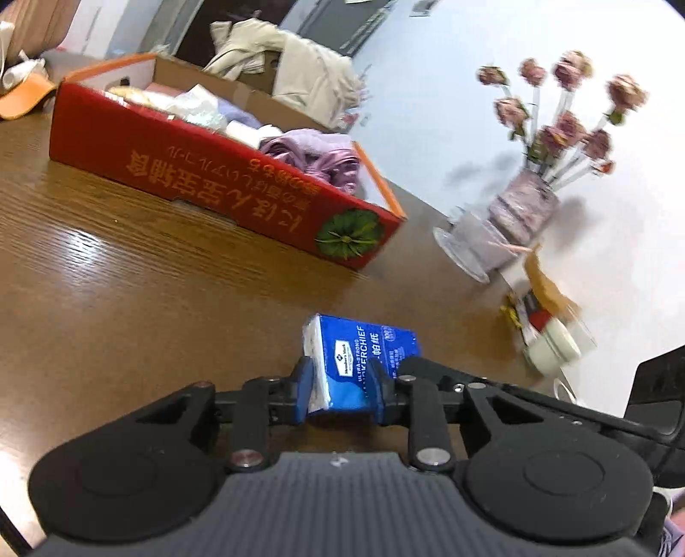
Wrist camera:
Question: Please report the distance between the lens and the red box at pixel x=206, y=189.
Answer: about 0.223 m

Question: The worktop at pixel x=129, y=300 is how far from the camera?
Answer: about 0.150 m

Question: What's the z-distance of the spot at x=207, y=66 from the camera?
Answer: about 0.789 m

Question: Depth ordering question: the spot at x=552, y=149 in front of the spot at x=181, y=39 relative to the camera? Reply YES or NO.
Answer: YES

